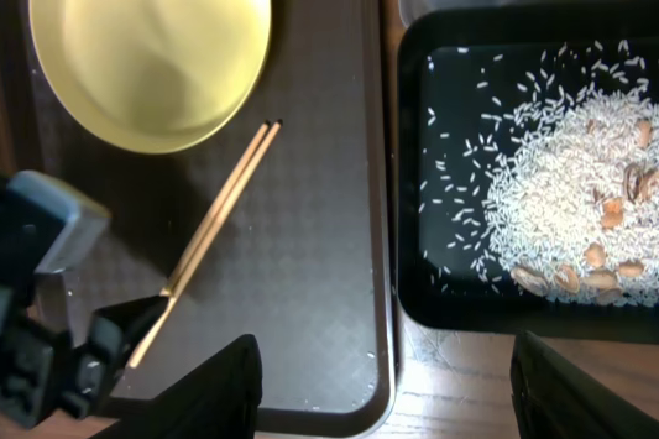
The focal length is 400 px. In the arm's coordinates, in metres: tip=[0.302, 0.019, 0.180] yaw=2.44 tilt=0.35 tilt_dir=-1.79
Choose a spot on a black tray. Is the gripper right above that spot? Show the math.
Black tray: at (518, 31)
Going straight down, the gripper lands at: (425, 240)
Gap right in the image ≈ 0.054 m
Gap up in the image ≈ 0.132 m
Image right, in the arm's axes = (cos(yaw), sin(yaw)) = (cos(2.44), sin(2.44)) = (-0.764, 0.645)
Image up, in the arm's axes = (-sin(yaw), cos(yaw)) = (-0.645, -0.764)
Move = gap right * image right + gap up * image up = 0.054 * (-0.764, 0.645) + 0.132 * (-0.645, -0.764) = (-0.126, -0.066) m
New position = tip + move = (0.302, 0.019) + (-0.126, -0.066) = (0.176, -0.047) m
Length of the move = sqrt((-0.126)^2 + (-0.066)^2) = 0.142 m
Lined up (within 0.02 m)? 0.142 >= 0.02, so no
